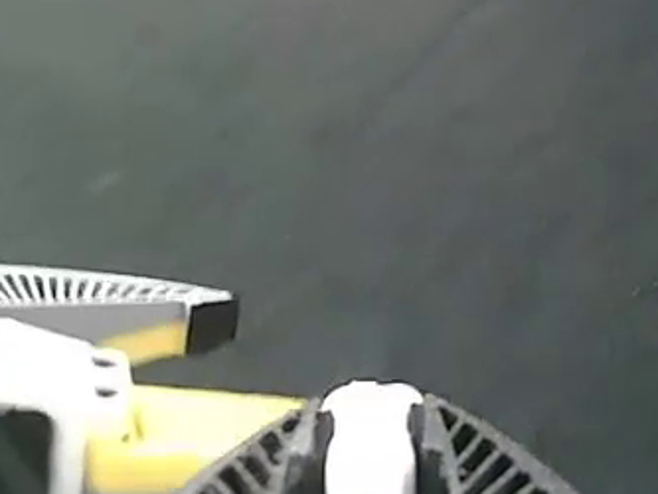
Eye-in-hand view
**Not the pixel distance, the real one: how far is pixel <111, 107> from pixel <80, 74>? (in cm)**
Just about 3.5 centimeters.

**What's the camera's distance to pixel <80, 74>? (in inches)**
It's roughly 16.8 inches from the lens.

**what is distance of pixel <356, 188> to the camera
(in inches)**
I'd say 13.0 inches.

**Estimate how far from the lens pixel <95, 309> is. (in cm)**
20.7 centimeters, roughly.

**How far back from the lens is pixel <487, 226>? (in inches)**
I'd say 11.9 inches.

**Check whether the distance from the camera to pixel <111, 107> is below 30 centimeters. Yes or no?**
No.

